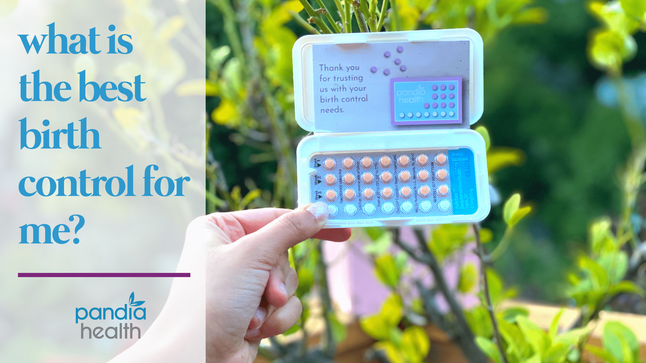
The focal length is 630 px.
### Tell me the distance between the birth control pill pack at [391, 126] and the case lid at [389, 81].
2.6 cm

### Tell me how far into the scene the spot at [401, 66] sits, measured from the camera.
36.2 cm

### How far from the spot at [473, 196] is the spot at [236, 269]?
14.1 cm

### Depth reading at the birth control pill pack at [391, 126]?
36.3 cm

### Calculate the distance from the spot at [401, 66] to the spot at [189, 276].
17.5 cm

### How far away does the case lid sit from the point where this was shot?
36.2 cm

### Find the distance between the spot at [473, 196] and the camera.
35.7 cm

